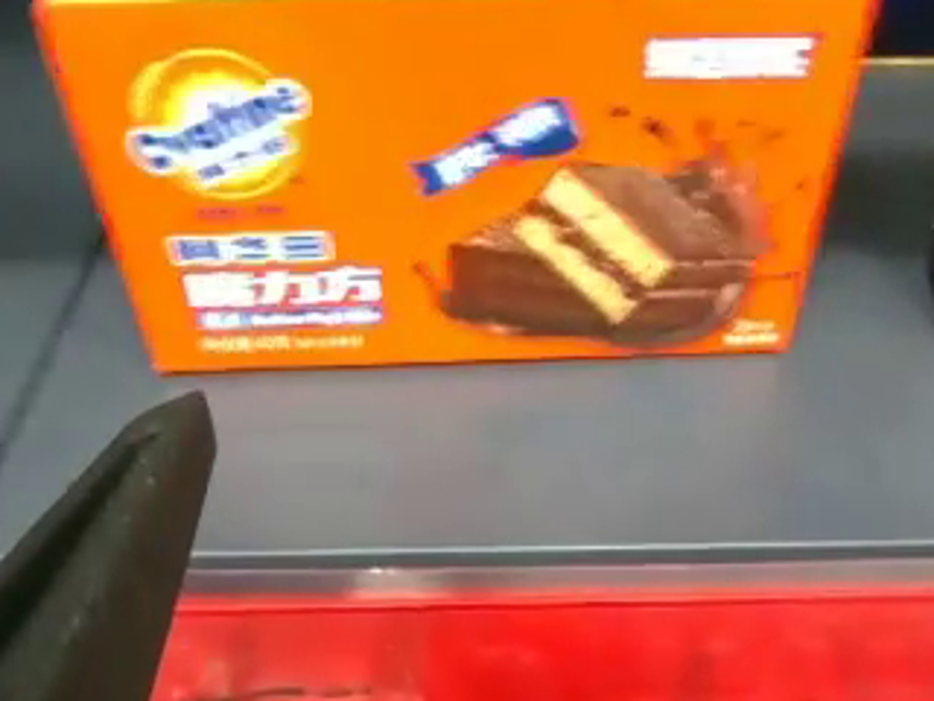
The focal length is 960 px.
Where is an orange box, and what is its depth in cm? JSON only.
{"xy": [462, 135], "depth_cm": 21.5}
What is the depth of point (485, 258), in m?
0.24
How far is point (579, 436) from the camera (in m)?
0.25
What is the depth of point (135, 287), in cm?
24.0
